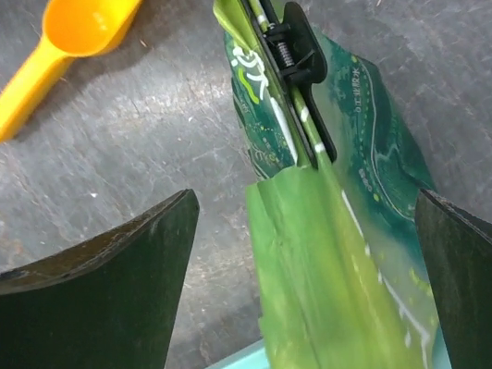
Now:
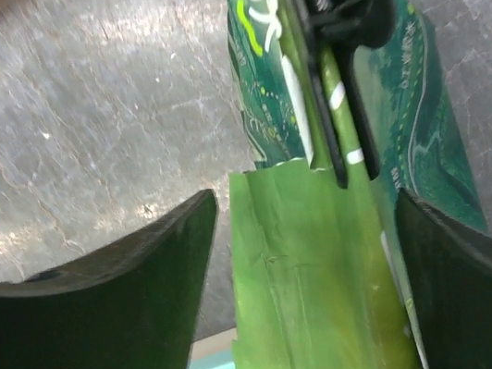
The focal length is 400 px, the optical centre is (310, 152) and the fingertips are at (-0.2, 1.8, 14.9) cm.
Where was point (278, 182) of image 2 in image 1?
[279, 184]
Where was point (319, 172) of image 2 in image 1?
[303, 169]
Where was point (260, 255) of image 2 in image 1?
[272, 242]
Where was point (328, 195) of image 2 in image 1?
[312, 183]
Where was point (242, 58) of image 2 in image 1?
[245, 108]
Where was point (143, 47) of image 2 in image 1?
[166, 115]
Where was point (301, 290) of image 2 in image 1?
[302, 263]
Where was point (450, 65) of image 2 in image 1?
[408, 98]
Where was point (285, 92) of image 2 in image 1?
[277, 125]
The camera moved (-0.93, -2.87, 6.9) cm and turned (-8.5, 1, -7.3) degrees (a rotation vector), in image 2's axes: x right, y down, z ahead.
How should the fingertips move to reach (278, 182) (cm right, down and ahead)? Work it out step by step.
Match in image 1: (279, 184)
Lens distortion: small
Corrected for the turn = (279, 184) rotated by (8.5, -1, 7.3) degrees = (272, 120)
Parallax in y = 120 - 182 = -62 px
Pixels from centre = 120 - 152 = -32 px
Depth = (focal length * move down - pixels from centre * move ahead) / parallax = (400 * (-2.87) - (-32) * 6.9) / (-62) = (-1148 - (-220.8)) / (-62) = -927.2 / (-62) = 15.0 cm
Right of the camera = (x - centre x) * depth / focal length = (278 - 310) * 15.0 / 400 = -1.2 cm
Down from the camera = (y - centre y) * depth / focal length = (182 - 152) * 15.0 / 400 = 1.1 cm
Offset = (right, down, depth) - fingertips = (-1.2, 1.1, 15.0) - (-0.2, 1.8, 14.9) = (-1.0, -0.7, 0.1) cm
Between the fingers? maybe
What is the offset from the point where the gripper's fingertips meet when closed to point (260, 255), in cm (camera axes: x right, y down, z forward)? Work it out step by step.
Match in image 1: (272, 242)
Lens distortion: small
Corrected for the turn = (272, 242) rotated by (8.5, -1, 7.3) degrees = (259, 176)
Parallax in y = 176 - 255 = -79 px
Pixels from centre = 176 - 152 = 24 px
Depth = (focal length * move down - pixels from centre * move ahead) / parallax = (400 * (-2.87) - 24 * 6.9) / (-79) = (-1148 - 165.6) / (-79) = -1313.6 / (-79) = 16.6 cm
Right of the camera = (x - centre x) * depth / focal length = (260 - 310) * 16.6 / 400 = -2.1 cm
Down from the camera = (y - centre y) * depth / focal length = (255 - 152) * 16.6 / 400 = 4.3 cm
Offset = (right, down, depth) - fingertips = (-2.1, 4.3, 16.6) - (-0.2, 1.8, 14.9) = (-1.9, 2.5, 1.7) cm
Between the fingers? no
